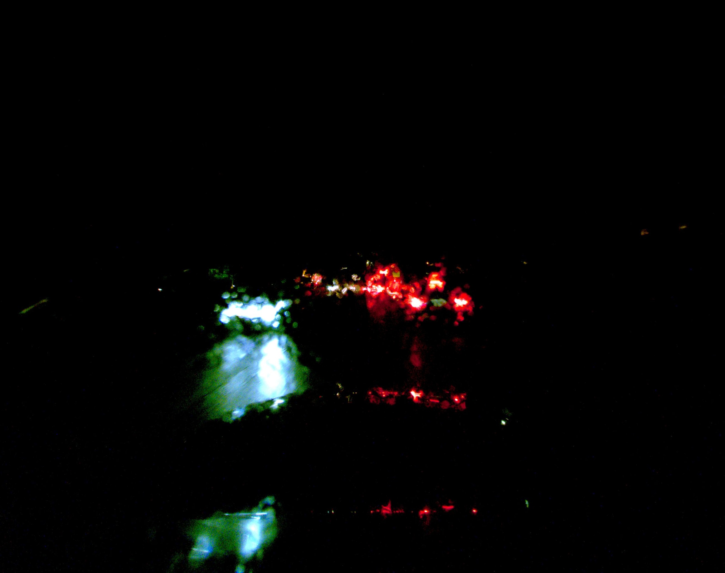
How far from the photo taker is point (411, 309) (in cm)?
956

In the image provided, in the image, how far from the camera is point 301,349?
6.82 m

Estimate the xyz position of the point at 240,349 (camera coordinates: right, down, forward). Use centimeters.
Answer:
(-316, 158, 672)

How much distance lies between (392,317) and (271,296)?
5865 millimetres

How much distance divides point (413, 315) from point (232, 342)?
5.69 metres

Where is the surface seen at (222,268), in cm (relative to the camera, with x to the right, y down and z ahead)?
(-2686, -295, 5027)

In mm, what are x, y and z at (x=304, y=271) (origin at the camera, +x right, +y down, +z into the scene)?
(-13658, -2840, 58955)

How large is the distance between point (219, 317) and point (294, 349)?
29.1 ft

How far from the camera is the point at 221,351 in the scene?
21.1ft

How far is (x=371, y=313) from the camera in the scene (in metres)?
14.6

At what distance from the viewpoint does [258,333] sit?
10383 mm

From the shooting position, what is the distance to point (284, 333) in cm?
874

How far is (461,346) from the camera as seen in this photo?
21.9ft

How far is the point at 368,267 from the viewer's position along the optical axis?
64.3 metres

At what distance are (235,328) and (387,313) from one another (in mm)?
7455

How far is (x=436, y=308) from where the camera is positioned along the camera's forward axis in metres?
9.27

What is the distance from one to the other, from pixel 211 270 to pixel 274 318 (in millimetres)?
45933
